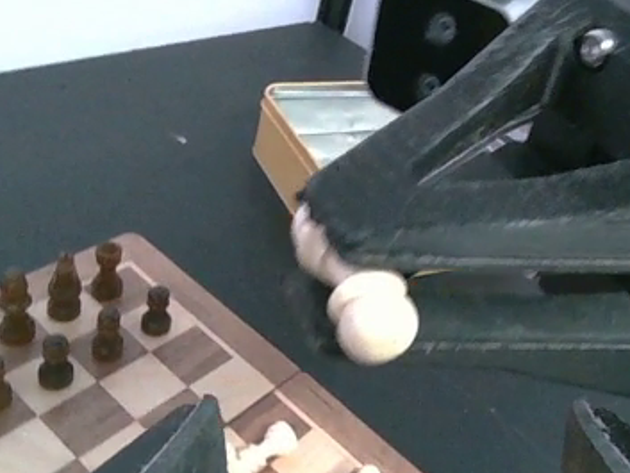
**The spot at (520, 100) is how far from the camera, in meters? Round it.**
~0.12 meters

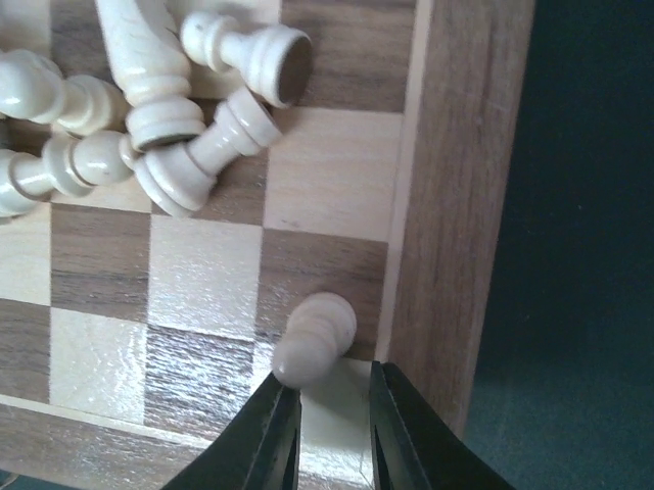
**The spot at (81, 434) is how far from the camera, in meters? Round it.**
~0.12 meters

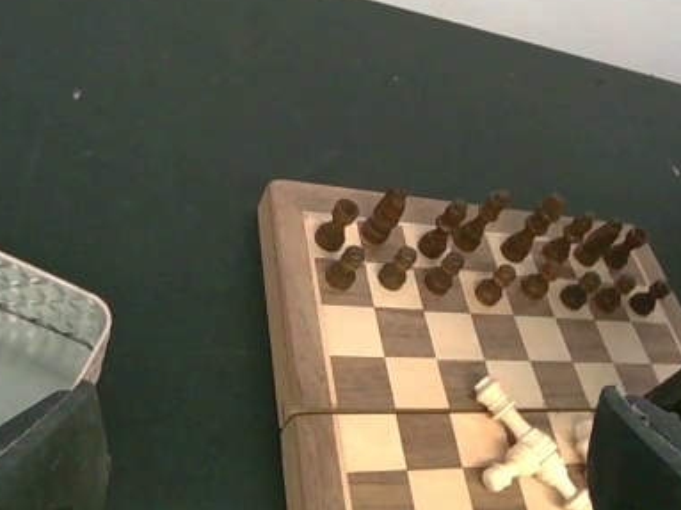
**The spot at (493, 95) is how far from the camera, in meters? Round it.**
~0.60 meters

